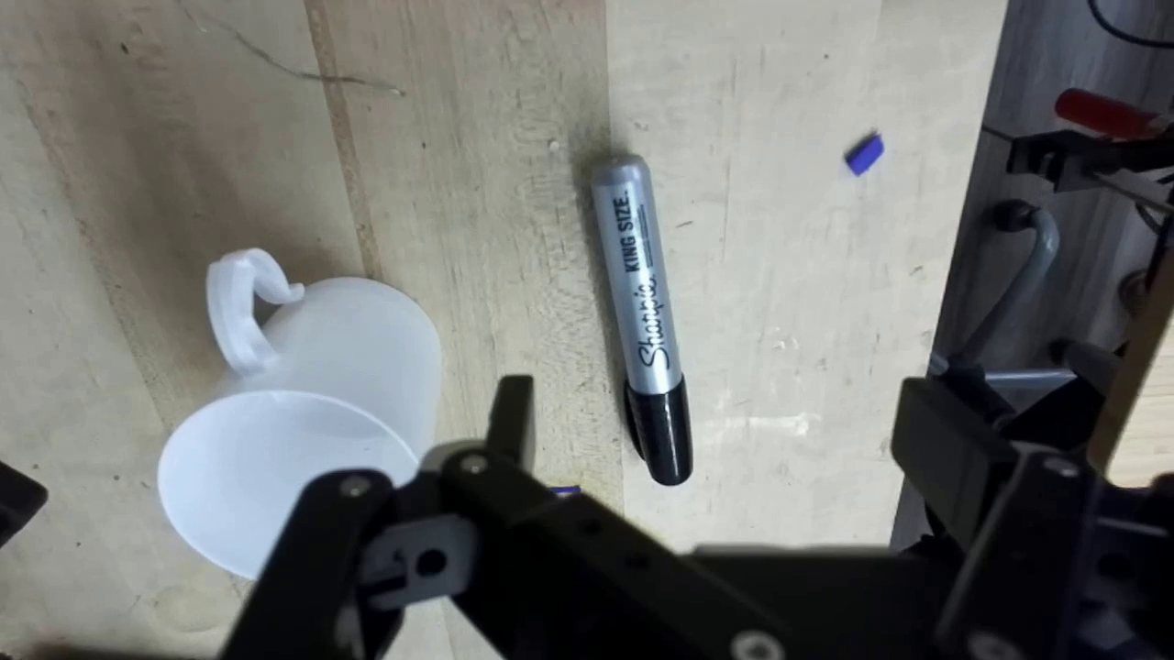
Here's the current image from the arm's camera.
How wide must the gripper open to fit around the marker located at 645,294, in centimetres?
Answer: 2.1 centimetres or so.
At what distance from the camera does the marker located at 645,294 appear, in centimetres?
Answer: Estimated at 24.2 centimetres.
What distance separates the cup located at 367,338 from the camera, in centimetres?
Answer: 21.2 centimetres from the camera.
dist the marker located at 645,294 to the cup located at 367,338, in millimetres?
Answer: Straight line: 96 millimetres.
